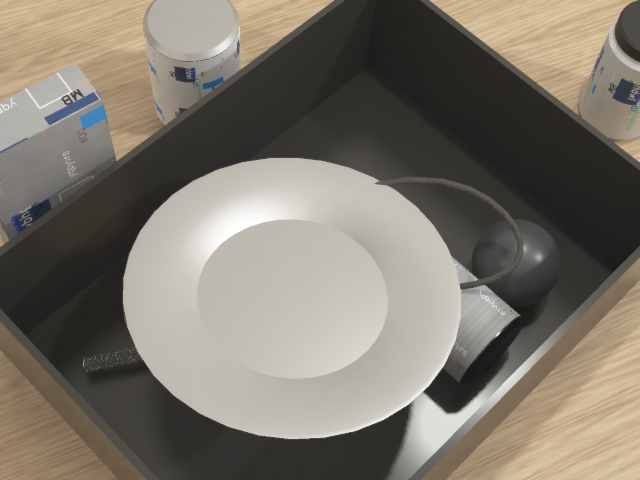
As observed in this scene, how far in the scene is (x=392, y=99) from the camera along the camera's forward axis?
0.92 meters

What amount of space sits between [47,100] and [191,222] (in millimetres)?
130

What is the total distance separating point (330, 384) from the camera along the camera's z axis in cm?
68.4

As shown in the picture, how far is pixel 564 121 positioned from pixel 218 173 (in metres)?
0.26

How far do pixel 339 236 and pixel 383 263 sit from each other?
1.51 inches

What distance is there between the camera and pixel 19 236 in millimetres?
708

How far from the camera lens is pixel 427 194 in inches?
34.48

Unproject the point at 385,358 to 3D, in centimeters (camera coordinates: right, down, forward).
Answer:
(4.3, 7.8, 69.7)

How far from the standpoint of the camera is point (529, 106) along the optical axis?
80.4 cm

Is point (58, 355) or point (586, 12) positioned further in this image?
point (586, 12)

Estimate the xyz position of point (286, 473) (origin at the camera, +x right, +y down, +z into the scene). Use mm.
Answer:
(-24, 166, 758)

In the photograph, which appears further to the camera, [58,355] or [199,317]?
[58,355]

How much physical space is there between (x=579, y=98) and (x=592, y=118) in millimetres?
38

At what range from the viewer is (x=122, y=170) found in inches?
29.26

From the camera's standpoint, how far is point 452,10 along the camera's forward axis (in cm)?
97.6

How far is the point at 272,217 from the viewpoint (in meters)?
0.77

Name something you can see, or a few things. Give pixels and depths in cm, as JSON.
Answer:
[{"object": "can", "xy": [189, 51], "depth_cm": 80.1}]

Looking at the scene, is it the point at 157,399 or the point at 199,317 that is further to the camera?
the point at 157,399
